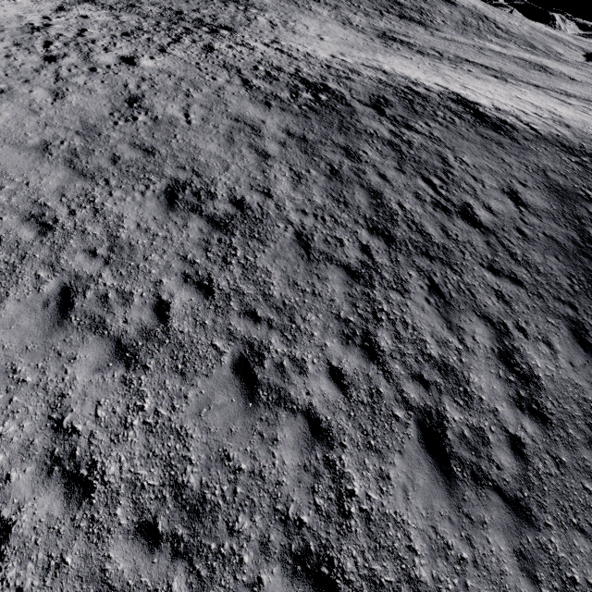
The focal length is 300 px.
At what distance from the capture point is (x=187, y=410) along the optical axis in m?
5.56

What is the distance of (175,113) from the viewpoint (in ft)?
37.8

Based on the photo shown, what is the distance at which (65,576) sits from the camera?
409 centimetres

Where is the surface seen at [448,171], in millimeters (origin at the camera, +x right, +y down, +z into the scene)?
(6321, -5169, 12297)

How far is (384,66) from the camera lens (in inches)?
899

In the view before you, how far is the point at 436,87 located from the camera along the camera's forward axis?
792 inches

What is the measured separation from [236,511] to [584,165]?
67.3 ft

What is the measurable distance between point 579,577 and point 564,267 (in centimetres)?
842

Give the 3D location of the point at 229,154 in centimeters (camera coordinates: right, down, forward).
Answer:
(-234, -503, 1049)

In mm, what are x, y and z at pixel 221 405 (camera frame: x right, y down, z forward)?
(-1438, 2116, 5715)

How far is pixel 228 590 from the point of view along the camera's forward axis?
4.36 metres

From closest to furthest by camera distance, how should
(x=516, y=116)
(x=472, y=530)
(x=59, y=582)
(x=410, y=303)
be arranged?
(x=59, y=582)
(x=472, y=530)
(x=410, y=303)
(x=516, y=116)

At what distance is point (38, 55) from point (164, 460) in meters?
17.5

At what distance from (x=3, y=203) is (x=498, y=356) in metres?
13.0

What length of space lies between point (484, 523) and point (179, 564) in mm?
5306

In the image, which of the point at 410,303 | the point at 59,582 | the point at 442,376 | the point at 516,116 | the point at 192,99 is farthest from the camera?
the point at 516,116

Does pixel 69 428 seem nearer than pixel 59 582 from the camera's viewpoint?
No

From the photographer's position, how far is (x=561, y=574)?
17.1 ft

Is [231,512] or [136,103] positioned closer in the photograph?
[231,512]

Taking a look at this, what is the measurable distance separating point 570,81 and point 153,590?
53.3 metres

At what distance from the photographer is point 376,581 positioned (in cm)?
473

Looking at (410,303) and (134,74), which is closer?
(410,303)

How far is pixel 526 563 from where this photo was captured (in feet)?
17.1
